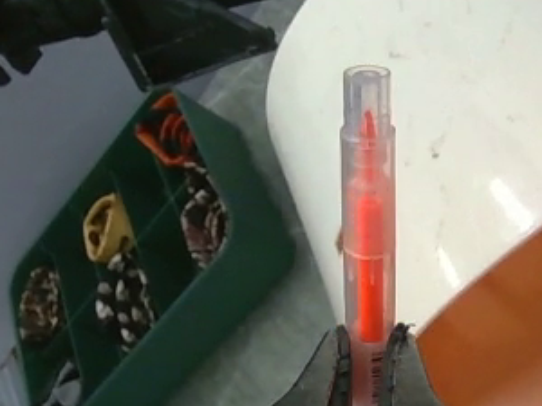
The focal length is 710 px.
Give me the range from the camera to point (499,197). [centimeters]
20.6

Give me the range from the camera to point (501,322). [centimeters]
26.7

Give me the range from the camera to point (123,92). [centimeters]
83.8

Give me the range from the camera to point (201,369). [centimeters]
67.8

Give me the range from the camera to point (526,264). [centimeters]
26.5

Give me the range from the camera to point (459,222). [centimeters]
21.4

